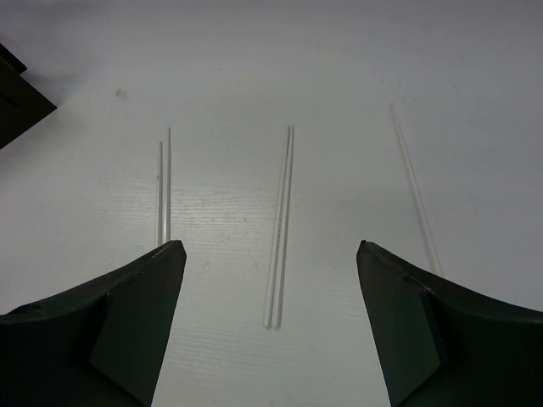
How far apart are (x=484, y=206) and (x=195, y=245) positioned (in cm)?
31.0

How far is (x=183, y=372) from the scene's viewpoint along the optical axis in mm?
324

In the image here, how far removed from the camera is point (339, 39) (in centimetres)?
44.4

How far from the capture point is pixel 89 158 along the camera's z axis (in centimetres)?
42.2

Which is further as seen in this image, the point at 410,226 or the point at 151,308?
the point at 410,226

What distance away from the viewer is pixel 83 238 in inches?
15.14

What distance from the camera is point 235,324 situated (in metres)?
0.334

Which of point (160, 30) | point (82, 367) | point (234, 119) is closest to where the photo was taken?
point (82, 367)

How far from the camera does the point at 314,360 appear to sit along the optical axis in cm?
31.5

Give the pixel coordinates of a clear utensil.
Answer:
(280, 229)

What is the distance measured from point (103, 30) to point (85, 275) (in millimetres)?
370

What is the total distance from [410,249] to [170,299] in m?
0.278

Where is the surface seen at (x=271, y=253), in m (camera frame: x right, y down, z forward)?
(0.004, 0.054, 0.354)

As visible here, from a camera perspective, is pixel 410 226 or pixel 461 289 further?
pixel 410 226

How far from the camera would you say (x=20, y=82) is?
0.401m

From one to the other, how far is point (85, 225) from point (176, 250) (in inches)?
12.10

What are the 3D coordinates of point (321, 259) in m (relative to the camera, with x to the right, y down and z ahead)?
(0.055, 0.059, 0.347)

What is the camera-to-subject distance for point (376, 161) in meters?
0.378
